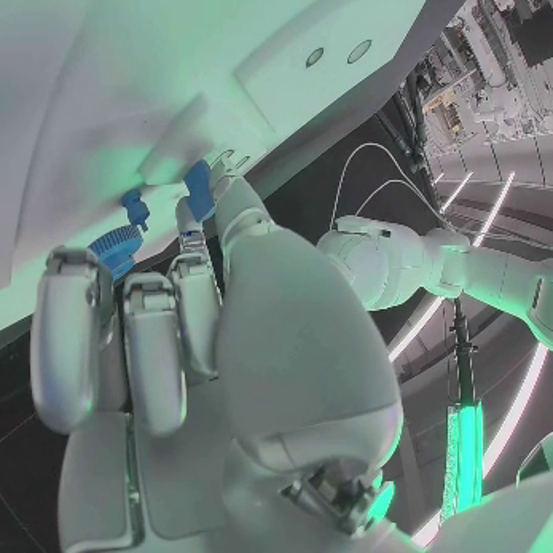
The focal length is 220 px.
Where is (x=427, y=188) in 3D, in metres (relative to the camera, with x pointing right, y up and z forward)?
(0.516, 0.217, 0.609)

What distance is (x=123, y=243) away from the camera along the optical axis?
5.30 inches

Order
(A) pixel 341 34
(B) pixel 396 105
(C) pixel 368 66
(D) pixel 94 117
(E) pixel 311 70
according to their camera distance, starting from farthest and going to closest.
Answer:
(B) pixel 396 105, (C) pixel 368 66, (E) pixel 311 70, (A) pixel 341 34, (D) pixel 94 117

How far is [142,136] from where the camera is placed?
0.075 meters

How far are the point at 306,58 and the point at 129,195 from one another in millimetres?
122

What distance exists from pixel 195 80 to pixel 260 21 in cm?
3.4

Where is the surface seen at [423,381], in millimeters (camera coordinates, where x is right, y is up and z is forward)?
(2123, -1229, 2638)

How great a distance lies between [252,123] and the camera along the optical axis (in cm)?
13.6

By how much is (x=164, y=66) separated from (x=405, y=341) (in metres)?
2.831

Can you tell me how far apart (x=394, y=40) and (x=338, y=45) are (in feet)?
0.329

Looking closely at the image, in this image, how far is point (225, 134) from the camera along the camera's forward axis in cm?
11.9

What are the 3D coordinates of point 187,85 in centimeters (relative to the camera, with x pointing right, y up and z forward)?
(-3.5, 6.3, 6.9)

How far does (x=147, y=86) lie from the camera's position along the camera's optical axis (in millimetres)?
56

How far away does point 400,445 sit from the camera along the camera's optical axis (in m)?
1.998

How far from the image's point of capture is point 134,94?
0.054 metres

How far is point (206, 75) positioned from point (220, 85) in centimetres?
1.2

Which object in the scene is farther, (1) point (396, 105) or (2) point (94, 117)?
(1) point (396, 105)

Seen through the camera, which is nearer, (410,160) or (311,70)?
(311,70)

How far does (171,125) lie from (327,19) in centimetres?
8.7

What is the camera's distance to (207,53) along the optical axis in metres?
0.062

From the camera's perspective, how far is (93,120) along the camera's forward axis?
4.8 cm

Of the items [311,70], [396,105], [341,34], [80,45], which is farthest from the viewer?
[396,105]

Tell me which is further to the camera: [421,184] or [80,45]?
[421,184]
